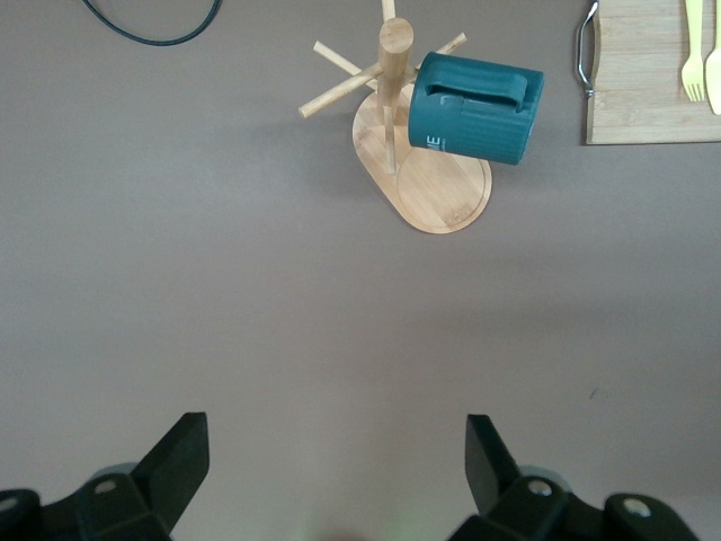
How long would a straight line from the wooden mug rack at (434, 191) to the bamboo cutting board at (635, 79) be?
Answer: Approximately 29.5 centimeters.
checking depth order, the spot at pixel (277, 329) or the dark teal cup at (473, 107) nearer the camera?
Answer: The dark teal cup at (473, 107).
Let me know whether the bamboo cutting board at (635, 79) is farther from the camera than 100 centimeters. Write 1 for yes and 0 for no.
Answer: 0
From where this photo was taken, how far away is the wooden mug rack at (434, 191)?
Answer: Approximately 59.8 centimeters.
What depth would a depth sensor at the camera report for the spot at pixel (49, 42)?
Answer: Approximately 58.6 centimeters.
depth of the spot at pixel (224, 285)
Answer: Approximately 63.3 centimeters.
